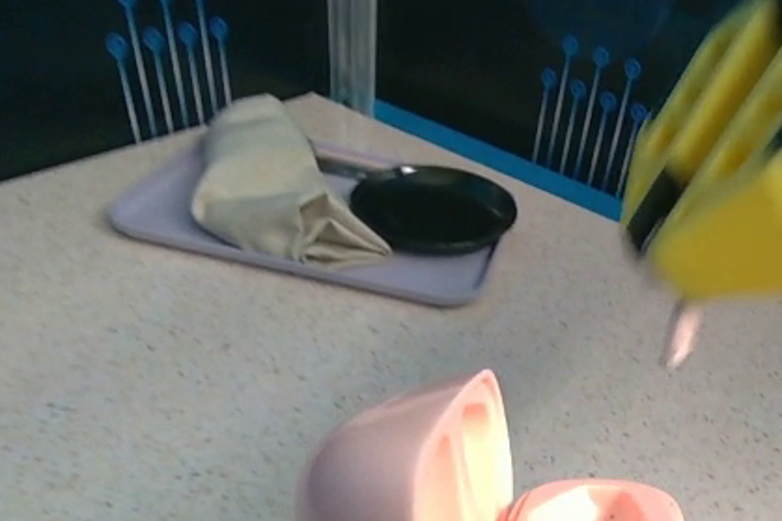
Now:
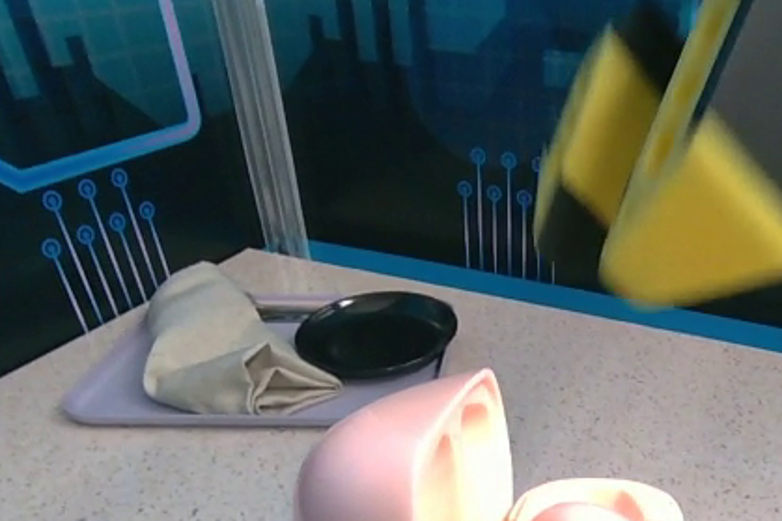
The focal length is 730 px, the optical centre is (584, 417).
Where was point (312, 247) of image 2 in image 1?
[378, 106]
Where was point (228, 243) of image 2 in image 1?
[294, 82]
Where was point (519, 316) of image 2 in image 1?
[579, 222]
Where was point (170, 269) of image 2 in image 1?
[232, 95]
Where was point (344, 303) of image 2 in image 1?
[406, 170]
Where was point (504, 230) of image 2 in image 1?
[580, 130]
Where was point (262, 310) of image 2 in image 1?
[320, 159]
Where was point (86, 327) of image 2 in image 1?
[138, 137]
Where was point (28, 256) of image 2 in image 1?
[93, 48]
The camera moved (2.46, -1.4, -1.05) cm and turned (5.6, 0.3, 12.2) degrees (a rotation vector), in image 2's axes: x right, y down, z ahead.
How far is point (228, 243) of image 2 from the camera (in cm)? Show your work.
Match in image 1: (294, 82)
Lens distortion: small
With the camera's turn undone = (294, 82) rotated by (-5.6, -0.3, -12.2) degrees = (245, 230)
Parallax in x = 245 - 228 = 17 px
Pixels from centre = 245 - 584 = -339 px
Depth = (focal length × move right - pixels from centre × move ahead) / parallax = (730 × 2.46 - (-339) × (-1.05)) / 17 = (1795.8 - 355.95) / 17 = 1439.85 / 17 = 84.7 cm
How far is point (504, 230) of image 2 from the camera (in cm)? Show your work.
Match in image 1: (580, 130)
Lens distortion: small
With the camera's turn undone = (580, 130) rotated by (-5.6, -0.3, -12.2) degrees = (525, 216)
Parallax in x = 525 - 504 = 21 px
Pixels from centre = 525 - 584 = -59 px
Depth = (focal length × move right - pixels from centre × move ahead) / parallax = (730 × 2.46 - (-59) × (-1.05)) / 21 = (1795.8 - 61.95) / 21 = 1733.85 / 21 = 82.6 cm
